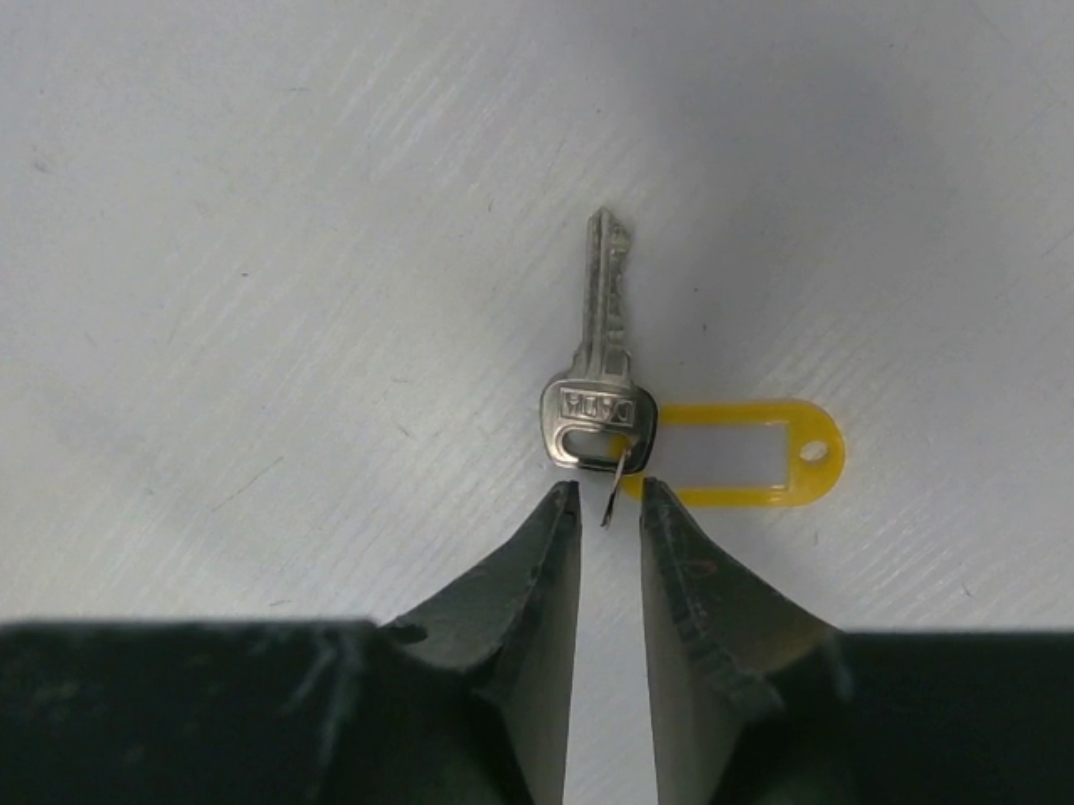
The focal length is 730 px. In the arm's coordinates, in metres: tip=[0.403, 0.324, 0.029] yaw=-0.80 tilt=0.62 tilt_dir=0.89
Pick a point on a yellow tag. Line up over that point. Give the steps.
Yellow tag: at (742, 453)
Going straight down, the gripper lands at: (612, 482)
Gap right in the picture ≈ 0.028 m
Gap up in the picture ≈ 0.006 m
Picture right, in the arm's axes = (cos(yaw), sin(yaw)) = (cos(-0.80), sin(-0.80)) = (0.697, -0.717)
Picture up, in the arm's axes = (-sin(yaw), cos(yaw)) = (0.717, 0.697)
Move = gap right × picture right + gap up × picture up = 0.028 × (0.697, -0.717) + 0.006 × (0.717, 0.697) = (0.024, -0.016) m
New position = tip + move = (0.403, 0.324) + (0.024, -0.016) = (0.427, 0.308) m
Length of the move = √(0.024² + (-0.016)²) = 0.029 m
Lined up before the move (within 0.02 m)? 0.029 ≥ 0.02, so no
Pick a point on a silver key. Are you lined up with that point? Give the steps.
Silver key: at (599, 361)
Going straight down, the gripper lands at: (612, 482)
Gap right in the picture ≈ -0.002 m
Gap up in the picture ≈ 0.027 m
Picture right, in the arm's axes = (cos(yaw), sin(yaw)) = (cos(-0.80), sin(-0.80)) = (0.697, -0.717)
Picture up, in the arm's axes = (-sin(yaw), cos(yaw)) = (0.717, 0.697)
Move = gap right × picture right + gap up × picture up = -0.002 × (0.697, -0.717) + 0.027 × (0.717, 0.697) = (0.018, 0.020) m
New position = tip + move = (0.403, 0.324) + (0.018, 0.020) = (0.421, 0.344) m
Length of the move = √(0.018² + 0.020²) = 0.027 m
Lined up (within 0.02 m)? 0.027 ≥ 0.02, so no
